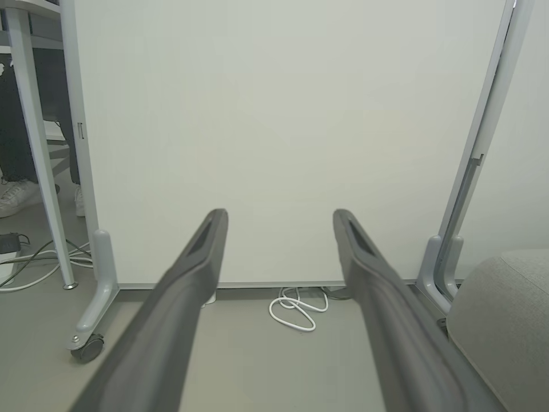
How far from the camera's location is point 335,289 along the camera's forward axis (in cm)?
96.1

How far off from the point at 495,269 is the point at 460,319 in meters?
0.140

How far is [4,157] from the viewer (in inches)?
54.93

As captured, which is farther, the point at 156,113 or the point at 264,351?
the point at 264,351

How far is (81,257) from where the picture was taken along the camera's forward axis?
1.059 meters

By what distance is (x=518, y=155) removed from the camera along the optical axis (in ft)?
2.498

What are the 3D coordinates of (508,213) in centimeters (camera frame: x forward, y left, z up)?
(84.0, -74.7, -2.4)

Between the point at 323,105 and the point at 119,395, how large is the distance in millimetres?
691

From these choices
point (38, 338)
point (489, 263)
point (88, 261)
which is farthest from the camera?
point (88, 261)

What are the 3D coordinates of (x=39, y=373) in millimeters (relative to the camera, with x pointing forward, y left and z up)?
(630, 521, -372)

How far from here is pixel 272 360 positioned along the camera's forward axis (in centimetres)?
70.1

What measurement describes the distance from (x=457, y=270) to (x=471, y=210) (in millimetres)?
226

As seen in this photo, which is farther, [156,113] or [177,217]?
[177,217]

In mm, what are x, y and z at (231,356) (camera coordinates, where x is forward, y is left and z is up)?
(703, 105, -371)

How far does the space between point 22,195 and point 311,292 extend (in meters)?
1.488

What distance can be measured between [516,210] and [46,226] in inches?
72.35

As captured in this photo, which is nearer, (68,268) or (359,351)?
(359,351)

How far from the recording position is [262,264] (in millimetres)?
831

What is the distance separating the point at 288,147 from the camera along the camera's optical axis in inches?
27.61

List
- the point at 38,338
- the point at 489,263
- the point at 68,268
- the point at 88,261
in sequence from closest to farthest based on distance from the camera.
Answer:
the point at 489,263
the point at 38,338
the point at 68,268
the point at 88,261

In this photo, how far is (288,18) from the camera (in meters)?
0.588

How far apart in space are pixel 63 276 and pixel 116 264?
24.7cm

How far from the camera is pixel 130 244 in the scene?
2.526 ft
